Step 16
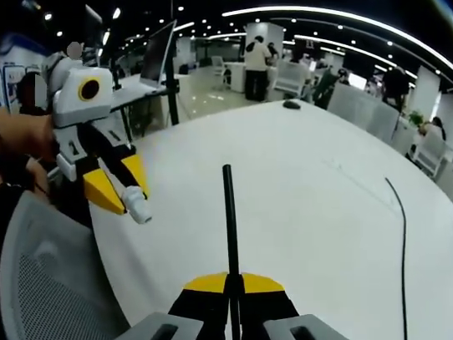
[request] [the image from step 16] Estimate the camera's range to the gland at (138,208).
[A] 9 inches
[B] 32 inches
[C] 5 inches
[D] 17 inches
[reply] C
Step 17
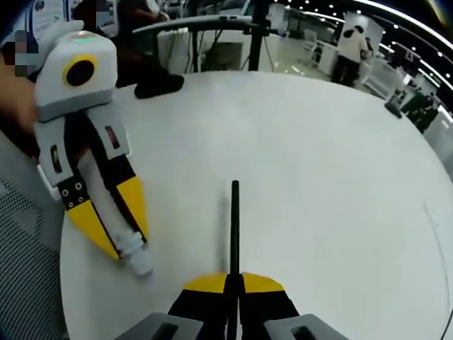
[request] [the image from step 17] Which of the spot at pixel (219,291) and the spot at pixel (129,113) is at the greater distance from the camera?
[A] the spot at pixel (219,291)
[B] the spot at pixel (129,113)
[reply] B
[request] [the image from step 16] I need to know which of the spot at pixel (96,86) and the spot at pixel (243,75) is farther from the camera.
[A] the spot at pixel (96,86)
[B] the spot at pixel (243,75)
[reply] B
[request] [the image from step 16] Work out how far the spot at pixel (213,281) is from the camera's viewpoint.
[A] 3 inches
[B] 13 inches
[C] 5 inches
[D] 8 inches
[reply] A
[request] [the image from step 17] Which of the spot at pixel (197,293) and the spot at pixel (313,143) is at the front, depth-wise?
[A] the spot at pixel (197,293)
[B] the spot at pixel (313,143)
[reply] A
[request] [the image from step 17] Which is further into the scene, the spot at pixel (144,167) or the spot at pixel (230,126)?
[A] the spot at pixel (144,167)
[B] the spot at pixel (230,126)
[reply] B
